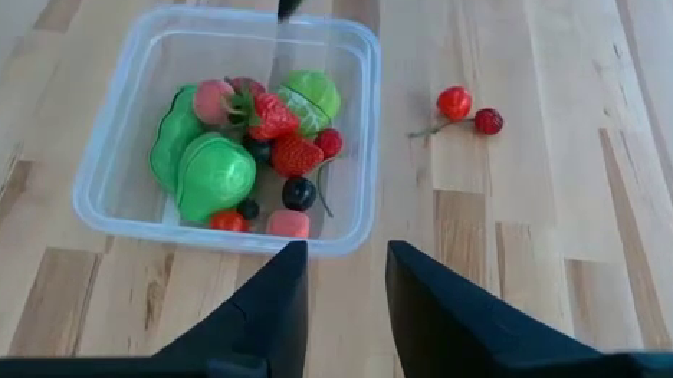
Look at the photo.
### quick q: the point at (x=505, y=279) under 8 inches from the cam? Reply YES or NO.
NO

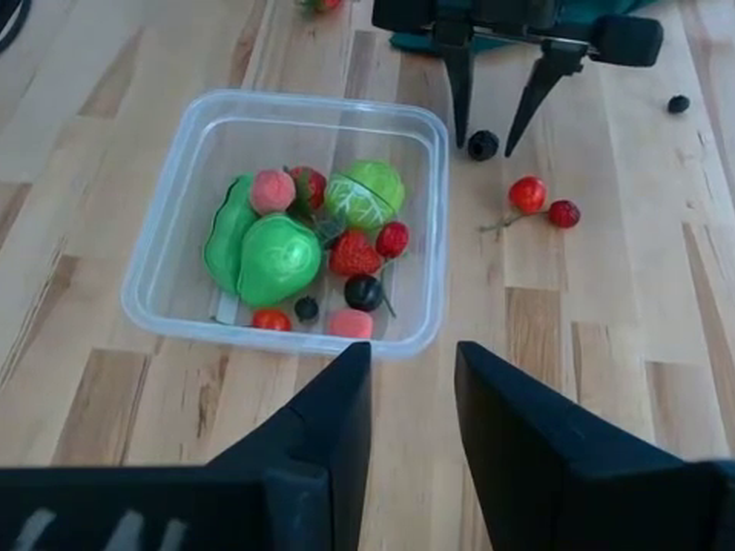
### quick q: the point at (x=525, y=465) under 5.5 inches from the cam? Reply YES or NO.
YES

